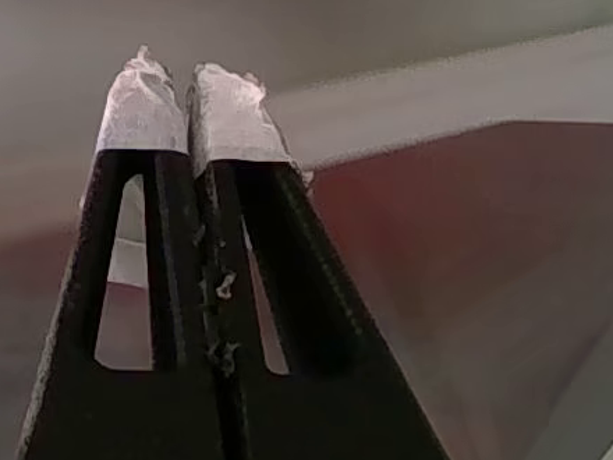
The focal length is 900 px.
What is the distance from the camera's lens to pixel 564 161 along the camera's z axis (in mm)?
468

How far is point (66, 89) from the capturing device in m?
0.36

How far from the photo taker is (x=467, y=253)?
1.663ft

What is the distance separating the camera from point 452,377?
0.59 m

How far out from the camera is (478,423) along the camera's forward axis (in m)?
0.64

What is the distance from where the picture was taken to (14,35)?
0.35 m

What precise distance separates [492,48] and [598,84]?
0.06 meters

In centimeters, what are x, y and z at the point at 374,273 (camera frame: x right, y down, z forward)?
(3.3, 2.3, 51.4)

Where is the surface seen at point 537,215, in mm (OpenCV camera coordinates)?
(113, -9, 494)

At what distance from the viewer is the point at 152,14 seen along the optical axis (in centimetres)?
33.9

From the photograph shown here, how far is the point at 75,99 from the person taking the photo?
0.37m

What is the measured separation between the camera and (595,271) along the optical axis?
0.54m

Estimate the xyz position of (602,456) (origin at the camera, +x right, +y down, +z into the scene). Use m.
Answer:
(0.194, 0.152, 0.691)
